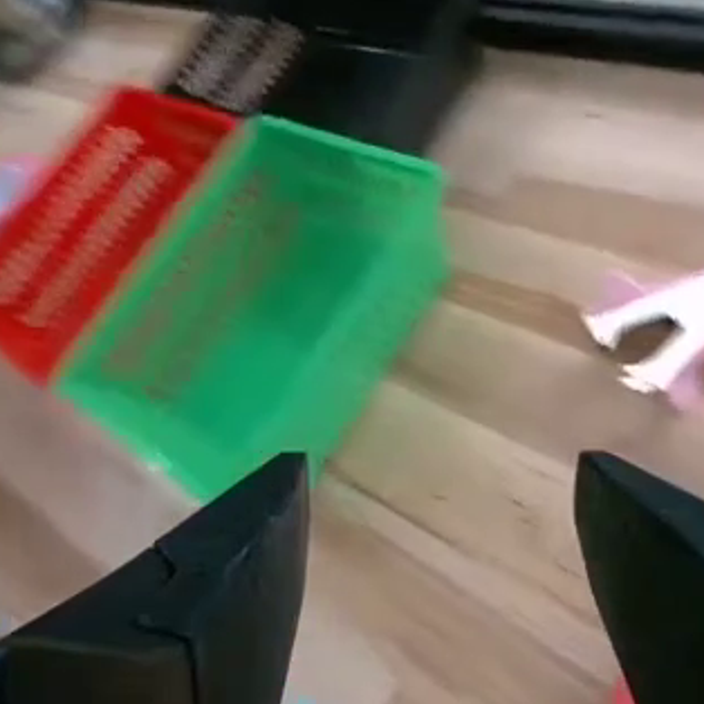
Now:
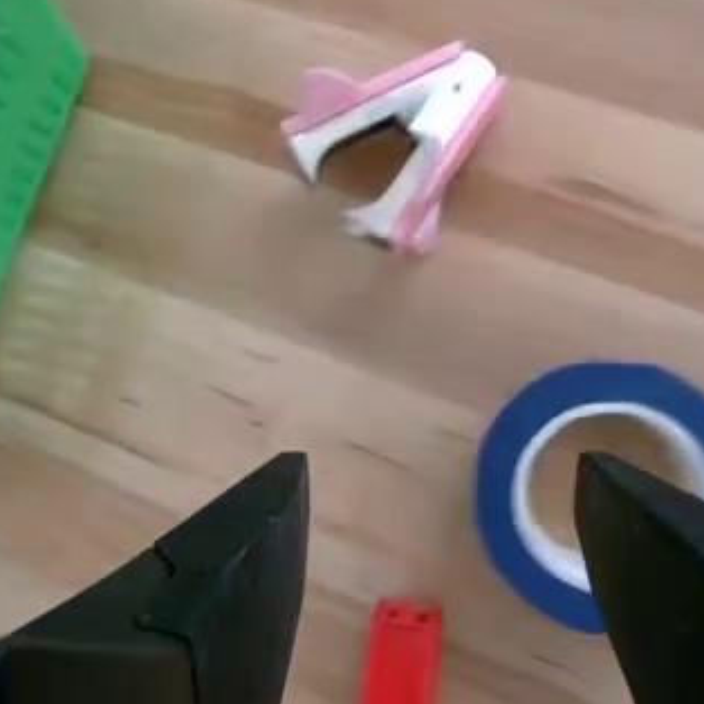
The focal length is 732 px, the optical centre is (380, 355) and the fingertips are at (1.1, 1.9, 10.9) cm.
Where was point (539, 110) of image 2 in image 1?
out of view
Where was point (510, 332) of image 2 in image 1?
out of view
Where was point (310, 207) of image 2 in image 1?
[593, 374]
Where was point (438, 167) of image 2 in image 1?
[699, 347]
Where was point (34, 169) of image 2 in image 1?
[403, 331]
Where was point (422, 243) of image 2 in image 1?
[683, 401]
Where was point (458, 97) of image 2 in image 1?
out of view
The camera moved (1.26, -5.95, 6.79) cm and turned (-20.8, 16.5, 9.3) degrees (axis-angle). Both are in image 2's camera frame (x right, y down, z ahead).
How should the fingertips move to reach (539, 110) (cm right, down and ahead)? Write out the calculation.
Match in image 1: out of view, so can't triangulate
Estimated depth ≈ 18.9 cm
Right of the camera = (x - centre x) * depth / focal length = (539 - 380) * 18.9 / 732 = 4.1 cm
Down from the camera = (y - centre y) * depth / focal length = (110 - 355) * 18.9 / 732 = -6.3 cm
Offset = (right, down, depth) - fingertips = (4.1, -6.3, 18.9) - (1.1, 1.9, 10.9) = (3.0, -8.2, 8.0) cm
Is that point where the fingertips would close? no
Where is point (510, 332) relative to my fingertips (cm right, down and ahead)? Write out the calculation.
Match in image 1: out of view, so can't triangulate
Estimated depth ≈ 19.0 cm
Right of the camera = (x - centre x) * depth / focal length = (510 - 380) * 19.0 / 732 = 3.4 cm
Down from the camera = (y - centre y) * depth / focal length = (332 - 355) * 19.0 / 732 = -0.6 cm
Offset = (right, down, depth) - fingertips = (3.4, -0.6, 19.0) - (1.1, 1.9, 10.9) = (2.3, -2.5, 8.1) cm
Is that point where the fingertips would close? no
